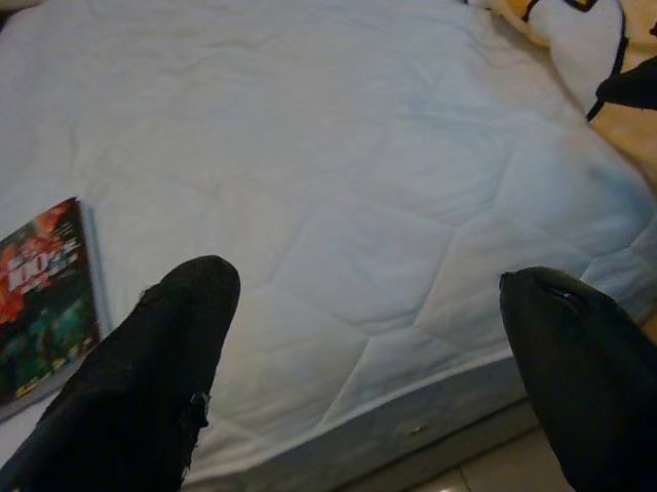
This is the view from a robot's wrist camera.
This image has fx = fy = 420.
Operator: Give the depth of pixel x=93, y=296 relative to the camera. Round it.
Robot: It's roughly 15in from the lens.
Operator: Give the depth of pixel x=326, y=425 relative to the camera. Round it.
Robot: It's roughly 14in from the lens.
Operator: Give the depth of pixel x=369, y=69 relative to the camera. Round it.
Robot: It's roughly 18in from the lens.
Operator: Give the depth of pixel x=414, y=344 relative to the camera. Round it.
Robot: It's roughly 14in from the lens.
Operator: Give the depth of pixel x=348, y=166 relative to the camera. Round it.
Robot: It's roughly 16in from the lens.
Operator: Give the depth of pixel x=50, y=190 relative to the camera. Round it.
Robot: It's roughly 20in from the lens.
